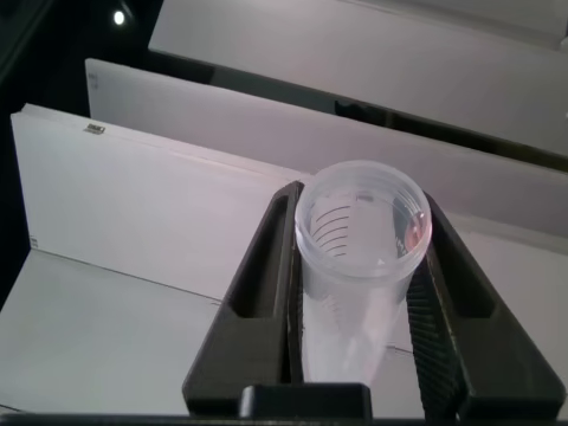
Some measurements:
depth of point (391,163) = 43.6 in
estimated depth of point (188,130) = 47.6 in
Euclidean distance point (391,163) to point (213,249) = 22.1 in
point (2,220) camera distance = 104.5 in
depth to point (246,175) = 37.0 in
point (19,118) camera range = 39.1 in
